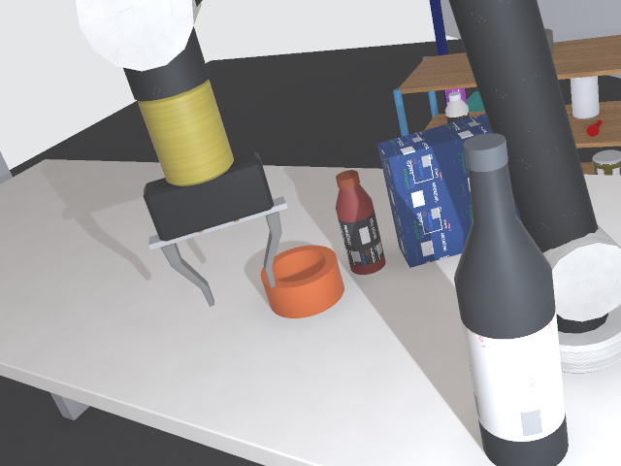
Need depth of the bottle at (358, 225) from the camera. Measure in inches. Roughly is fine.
36 inches

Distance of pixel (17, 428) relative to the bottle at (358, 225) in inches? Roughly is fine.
77 inches

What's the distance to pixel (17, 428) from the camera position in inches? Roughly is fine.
95 inches

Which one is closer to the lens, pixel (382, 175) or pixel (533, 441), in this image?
pixel (533, 441)

